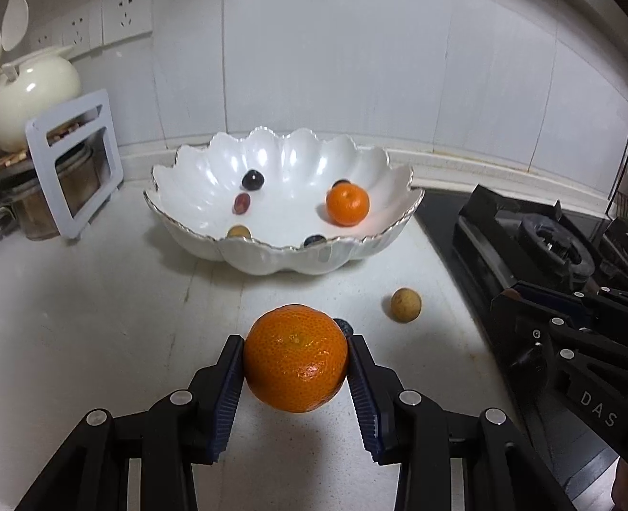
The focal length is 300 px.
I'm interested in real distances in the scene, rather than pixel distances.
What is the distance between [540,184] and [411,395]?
2.158 feet

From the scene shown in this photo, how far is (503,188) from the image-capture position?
49.5 cm

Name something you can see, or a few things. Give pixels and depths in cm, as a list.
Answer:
- white scalloped bowl [278, 257]: 20.5 cm
- mandarin [295, 357]: 10.1 cm
- tabletop [58, 325]: 19.4 cm

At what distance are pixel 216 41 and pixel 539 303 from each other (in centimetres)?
46.5

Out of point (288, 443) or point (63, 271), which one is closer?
point (288, 443)

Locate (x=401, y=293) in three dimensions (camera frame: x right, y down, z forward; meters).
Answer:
(0.071, 0.030, 0.231)

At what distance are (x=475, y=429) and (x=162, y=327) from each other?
225mm

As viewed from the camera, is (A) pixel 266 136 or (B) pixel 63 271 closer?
(B) pixel 63 271

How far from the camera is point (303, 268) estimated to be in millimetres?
227

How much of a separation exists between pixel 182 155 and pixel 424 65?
1.237ft

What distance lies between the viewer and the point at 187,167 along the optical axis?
0.324 metres

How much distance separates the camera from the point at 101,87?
32.4 cm

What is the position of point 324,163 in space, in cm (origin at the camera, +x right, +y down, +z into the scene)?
(1.6, -13.0, 40.4)

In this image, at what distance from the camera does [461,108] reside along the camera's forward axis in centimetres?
41.2

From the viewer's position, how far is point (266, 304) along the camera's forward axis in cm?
24.1

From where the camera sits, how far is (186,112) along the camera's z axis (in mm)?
386

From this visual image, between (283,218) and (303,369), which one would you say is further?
(283,218)

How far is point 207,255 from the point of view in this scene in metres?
0.226
